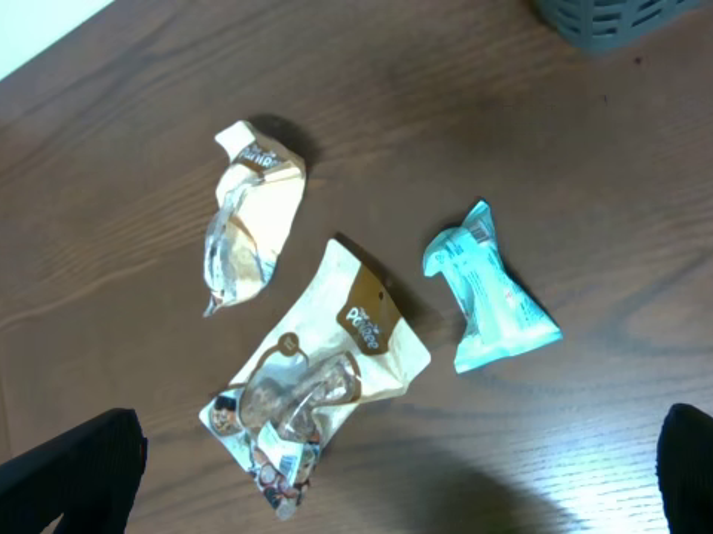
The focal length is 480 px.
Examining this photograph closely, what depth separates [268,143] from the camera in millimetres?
473

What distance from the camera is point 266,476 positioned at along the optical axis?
0.43 metres

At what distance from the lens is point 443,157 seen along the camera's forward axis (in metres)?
0.44

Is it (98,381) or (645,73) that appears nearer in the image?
(645,73)

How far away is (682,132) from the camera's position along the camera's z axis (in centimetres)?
36.6

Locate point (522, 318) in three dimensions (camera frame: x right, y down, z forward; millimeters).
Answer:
(128, 40, 369)

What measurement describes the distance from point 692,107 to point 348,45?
0.31 m

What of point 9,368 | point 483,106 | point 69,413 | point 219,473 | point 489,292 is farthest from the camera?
point 9,368

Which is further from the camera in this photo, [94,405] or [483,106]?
[94,405]

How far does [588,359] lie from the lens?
1.238 ft

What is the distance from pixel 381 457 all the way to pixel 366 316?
128 mm

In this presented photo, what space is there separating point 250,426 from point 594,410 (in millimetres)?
299

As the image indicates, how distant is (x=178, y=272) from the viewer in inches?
21.24

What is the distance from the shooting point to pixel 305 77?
1.643 feet

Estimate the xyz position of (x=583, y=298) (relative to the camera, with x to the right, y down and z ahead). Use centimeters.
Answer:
(18.3, 2.6, 38.2)

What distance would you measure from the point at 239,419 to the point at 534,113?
0.39 metres

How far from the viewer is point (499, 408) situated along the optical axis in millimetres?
400

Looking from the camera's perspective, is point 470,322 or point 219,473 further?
point 219,473

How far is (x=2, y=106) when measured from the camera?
26.99 inches

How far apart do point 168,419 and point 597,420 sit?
0.42m

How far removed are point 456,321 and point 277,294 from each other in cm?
18.3

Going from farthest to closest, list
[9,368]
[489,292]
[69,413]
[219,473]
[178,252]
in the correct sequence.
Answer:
[9,368], [69,413], [178,252], [219,473], [489,292]

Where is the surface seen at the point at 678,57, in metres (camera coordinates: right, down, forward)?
(0.255, -0.167, 0.372)
